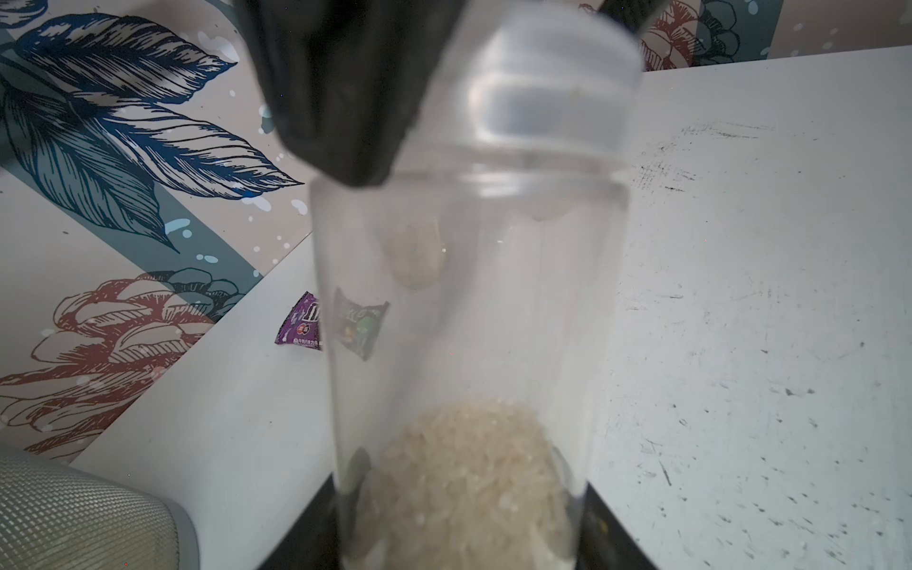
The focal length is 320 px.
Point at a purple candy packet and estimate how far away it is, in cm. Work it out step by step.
Position in the image: (299, 331)
Edges: (298, 345), (306, 292)
Size in the image = sqrt((306 - 298)^2 + (345 - 292)^2) = 54 px
Real size ≈ 6.2 cm
Depth = focal length * real size / size in the image = 320 * 6.2 / 54 = 36.7 cm
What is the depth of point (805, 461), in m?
0.169
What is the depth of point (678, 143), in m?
0.357
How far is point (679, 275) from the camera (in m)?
0.257
